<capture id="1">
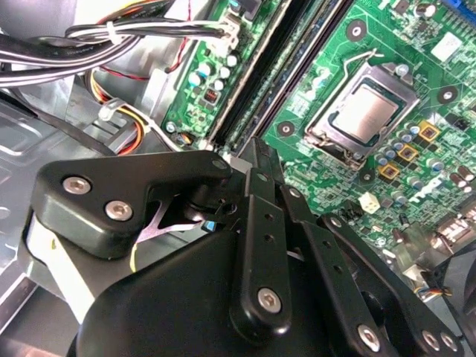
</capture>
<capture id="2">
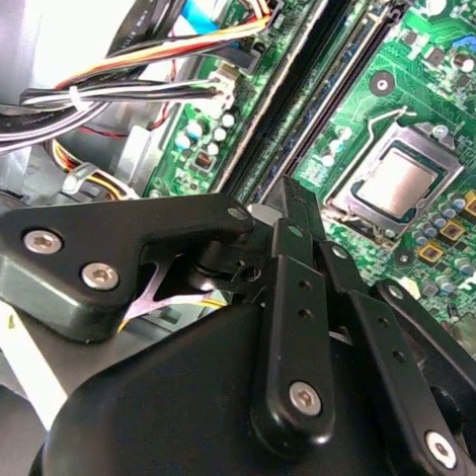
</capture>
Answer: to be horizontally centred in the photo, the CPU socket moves left.
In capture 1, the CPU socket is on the right.
